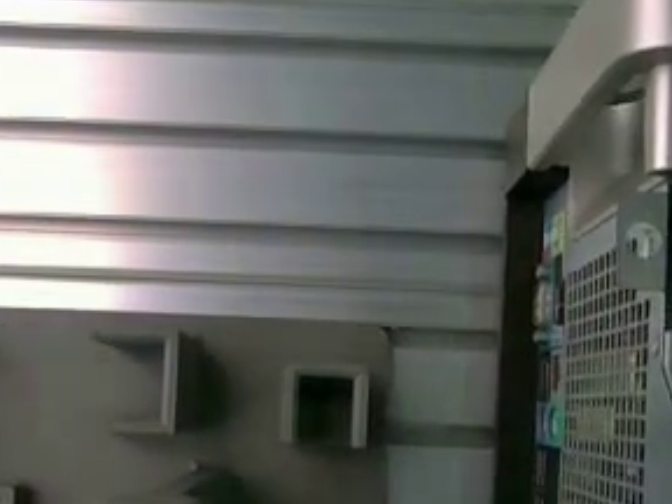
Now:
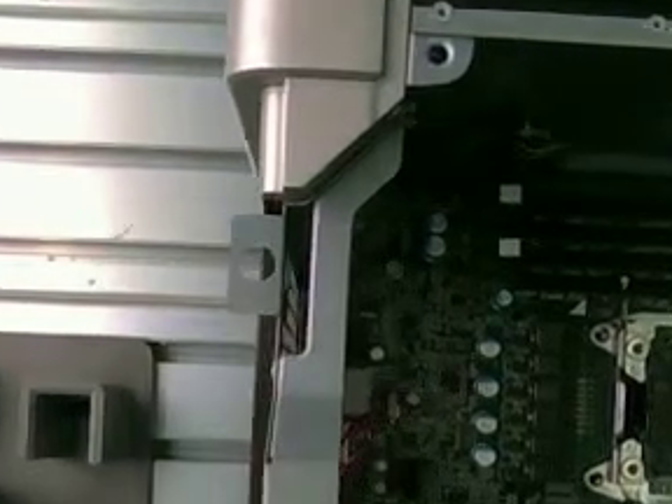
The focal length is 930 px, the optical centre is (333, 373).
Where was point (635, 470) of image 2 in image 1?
out of view
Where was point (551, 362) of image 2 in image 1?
out of view
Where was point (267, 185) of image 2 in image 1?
[657, 162]
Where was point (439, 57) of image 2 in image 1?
out of view
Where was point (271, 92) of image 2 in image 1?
[663, 70]
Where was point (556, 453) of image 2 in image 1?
out of view
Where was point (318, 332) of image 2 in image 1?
out of view
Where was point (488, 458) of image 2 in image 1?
out of view
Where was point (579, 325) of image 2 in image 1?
out of view
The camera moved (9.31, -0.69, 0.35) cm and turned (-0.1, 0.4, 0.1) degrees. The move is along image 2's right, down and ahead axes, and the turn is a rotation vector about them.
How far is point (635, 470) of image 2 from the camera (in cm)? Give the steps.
In image 1: out of view, so can't triangulate
Estimated depth ≈ 35.7 cm
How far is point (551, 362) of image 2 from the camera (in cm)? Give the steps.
In image 1: out of view, so can't triangulate
Estimated depth ≈ 35.4 cm
